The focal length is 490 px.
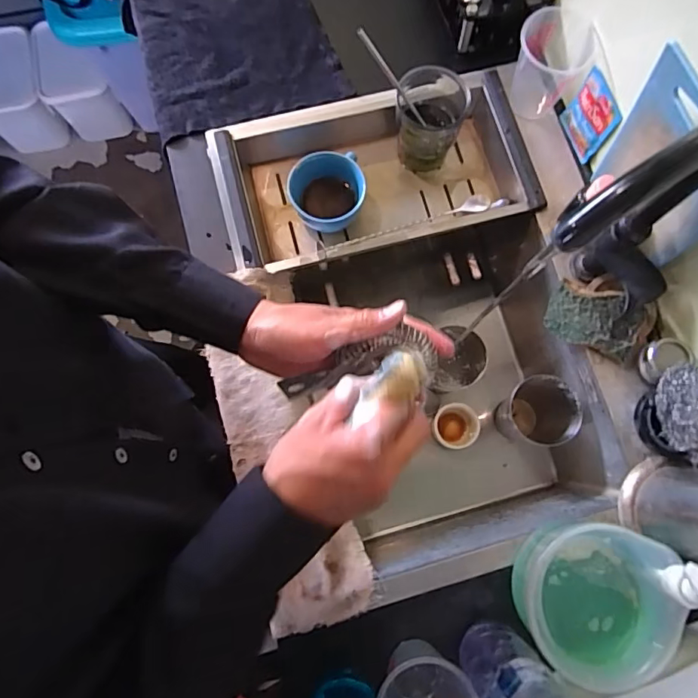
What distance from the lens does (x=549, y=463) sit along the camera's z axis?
0.728 m

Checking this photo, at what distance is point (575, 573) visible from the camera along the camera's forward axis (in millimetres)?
475

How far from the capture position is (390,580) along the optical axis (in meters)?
0.523

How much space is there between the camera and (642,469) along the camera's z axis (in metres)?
0.528

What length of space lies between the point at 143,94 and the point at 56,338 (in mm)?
1516

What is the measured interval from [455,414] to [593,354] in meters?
0.238

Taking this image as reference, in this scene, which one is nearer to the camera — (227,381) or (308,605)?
(308,605)

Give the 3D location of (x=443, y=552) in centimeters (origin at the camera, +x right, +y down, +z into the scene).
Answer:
(11.0, 23.3, 55.9)

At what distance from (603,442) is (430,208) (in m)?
0.369

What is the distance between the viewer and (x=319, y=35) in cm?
66.4

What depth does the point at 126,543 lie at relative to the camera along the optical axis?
313 mm

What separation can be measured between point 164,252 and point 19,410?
153 mm

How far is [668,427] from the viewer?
19.40 inches

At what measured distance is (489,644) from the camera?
0.468 m

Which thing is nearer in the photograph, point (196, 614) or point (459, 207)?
point (196, 614)

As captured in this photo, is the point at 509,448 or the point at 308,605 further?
the point at 509,448

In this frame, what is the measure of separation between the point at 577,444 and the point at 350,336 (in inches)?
19.46

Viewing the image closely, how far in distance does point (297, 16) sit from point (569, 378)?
606mm

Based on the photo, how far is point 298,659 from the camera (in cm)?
67.0

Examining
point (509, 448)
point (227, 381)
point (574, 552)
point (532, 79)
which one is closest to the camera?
point (574, 552)

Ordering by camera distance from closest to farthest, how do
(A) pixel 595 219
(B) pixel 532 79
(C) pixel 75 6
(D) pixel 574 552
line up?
(A) pixel 595 219 < (D) pixel 574 552 < (B) pixel 532 79 < (C) pixel 75 6

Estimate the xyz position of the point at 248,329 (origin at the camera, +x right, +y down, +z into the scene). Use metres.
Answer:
(-0.076, -0.015, 0.385)

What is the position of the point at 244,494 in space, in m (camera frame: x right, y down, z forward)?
(-0.071, 0.100, 0.344)
